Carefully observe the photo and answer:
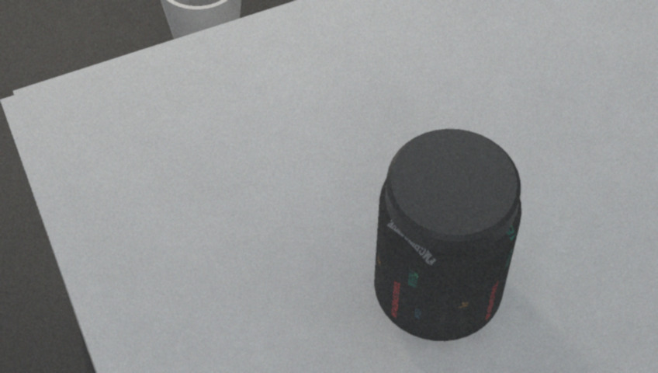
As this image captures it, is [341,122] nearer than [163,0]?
Yes

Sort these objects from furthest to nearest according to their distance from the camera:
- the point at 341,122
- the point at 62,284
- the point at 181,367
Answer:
the point at 62,284 > the point at 341,122 > the point at 181,367

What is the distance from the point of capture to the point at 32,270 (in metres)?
0.958

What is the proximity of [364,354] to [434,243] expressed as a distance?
0.096 metres

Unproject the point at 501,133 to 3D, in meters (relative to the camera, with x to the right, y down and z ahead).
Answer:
(0.093, -0.029, 0.697)

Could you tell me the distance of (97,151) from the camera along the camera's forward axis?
0.690m

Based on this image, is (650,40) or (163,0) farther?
(163,0)

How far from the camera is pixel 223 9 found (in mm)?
991

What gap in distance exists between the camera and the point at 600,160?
2.257 feet

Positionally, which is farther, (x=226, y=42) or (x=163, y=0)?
(x=163, y=0)

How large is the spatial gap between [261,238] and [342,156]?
0.214 ft

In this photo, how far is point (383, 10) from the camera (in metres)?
0.744

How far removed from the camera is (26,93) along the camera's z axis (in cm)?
71.1

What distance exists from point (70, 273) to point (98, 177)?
0.191 ft

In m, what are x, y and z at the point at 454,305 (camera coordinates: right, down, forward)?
(0.057, 0.054, 0.593)

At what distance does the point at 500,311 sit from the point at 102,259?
20.1 centimetres

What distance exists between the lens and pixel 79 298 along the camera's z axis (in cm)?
64.2

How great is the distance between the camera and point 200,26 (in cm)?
100.1

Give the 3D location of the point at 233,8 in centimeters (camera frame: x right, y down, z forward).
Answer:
(-7.4, -13.8, 100.2)

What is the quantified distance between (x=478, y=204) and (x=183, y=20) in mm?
493

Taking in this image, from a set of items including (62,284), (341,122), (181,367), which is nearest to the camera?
(181,367)

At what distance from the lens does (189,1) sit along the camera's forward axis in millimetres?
1056

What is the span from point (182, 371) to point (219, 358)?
1.8cm
